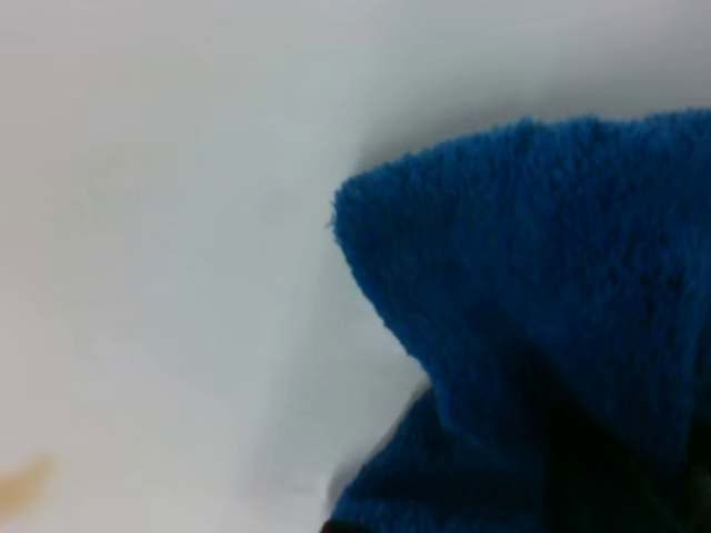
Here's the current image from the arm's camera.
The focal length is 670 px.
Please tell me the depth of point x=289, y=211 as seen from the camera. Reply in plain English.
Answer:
Its depth is about 5.2in.
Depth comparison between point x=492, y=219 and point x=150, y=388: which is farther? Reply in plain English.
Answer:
Point x=150, y=388, I'd say.
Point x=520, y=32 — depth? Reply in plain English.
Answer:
Roughly 4.9in.
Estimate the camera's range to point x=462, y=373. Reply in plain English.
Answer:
The camera is 4.7in from point x=462, y=373.
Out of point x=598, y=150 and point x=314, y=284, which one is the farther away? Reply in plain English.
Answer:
Point x=314, y=284 is the more distant one.
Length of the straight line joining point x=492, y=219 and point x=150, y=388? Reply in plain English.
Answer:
The distance is about 3.1in.
